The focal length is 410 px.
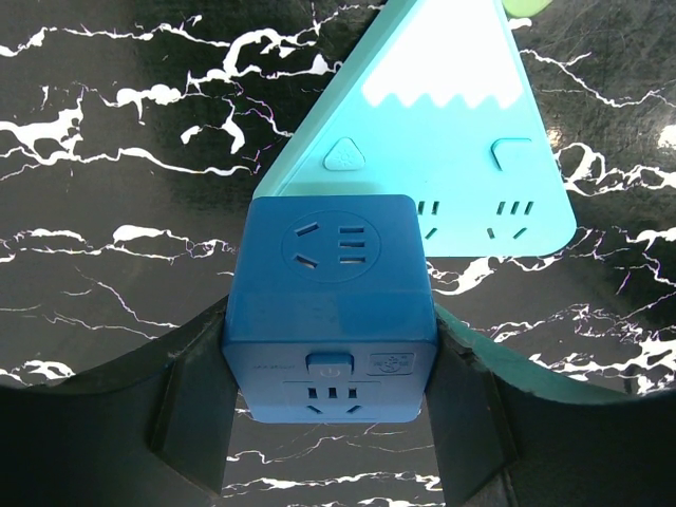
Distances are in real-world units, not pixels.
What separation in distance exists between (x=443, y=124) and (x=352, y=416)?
0.109 metres

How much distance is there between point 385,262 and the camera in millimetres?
125

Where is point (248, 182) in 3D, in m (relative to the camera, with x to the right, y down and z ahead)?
(-0.045, -0.037, 0.205)

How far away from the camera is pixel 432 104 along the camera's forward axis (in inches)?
5.79

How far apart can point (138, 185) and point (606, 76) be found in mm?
227

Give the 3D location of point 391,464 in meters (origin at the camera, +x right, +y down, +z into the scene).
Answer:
(0.042, 0.167, 0.331)

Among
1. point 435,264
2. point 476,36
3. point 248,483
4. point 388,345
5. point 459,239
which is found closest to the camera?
point 388,345

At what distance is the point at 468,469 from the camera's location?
0.095 meters

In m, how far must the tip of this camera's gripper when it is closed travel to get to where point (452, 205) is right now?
0.070

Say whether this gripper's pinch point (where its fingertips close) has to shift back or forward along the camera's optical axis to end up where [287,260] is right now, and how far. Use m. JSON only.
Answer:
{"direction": "back", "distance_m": 0.023}

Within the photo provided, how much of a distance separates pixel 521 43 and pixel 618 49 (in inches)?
1.75

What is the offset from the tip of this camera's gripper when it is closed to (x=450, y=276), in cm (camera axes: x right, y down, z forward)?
(6.6, -0.8, 9.0)

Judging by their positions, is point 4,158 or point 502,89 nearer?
point 502,89

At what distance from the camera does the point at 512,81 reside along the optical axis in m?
0.144

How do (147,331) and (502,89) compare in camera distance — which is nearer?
(502,89)

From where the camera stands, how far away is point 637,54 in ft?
0.596

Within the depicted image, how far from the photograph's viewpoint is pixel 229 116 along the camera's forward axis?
188mm

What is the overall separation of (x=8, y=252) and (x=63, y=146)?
2.95 inches

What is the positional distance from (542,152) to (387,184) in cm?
6.2

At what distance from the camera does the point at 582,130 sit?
0.198 m

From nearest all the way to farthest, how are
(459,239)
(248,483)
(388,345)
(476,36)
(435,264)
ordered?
(388,345) < (476,36) < (459,239) < (435,264) < (248,483)

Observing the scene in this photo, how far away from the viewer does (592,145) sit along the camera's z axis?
20.2 centimetres

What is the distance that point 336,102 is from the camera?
0.149m

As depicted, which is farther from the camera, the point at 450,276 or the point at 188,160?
the point at 450,276

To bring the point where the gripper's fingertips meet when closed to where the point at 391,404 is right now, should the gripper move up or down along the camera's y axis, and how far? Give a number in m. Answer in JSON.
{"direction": "down", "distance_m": 0.028}

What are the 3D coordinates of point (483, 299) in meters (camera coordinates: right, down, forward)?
(0.087, 0.025, 0.249)

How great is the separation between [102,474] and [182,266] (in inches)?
7.01
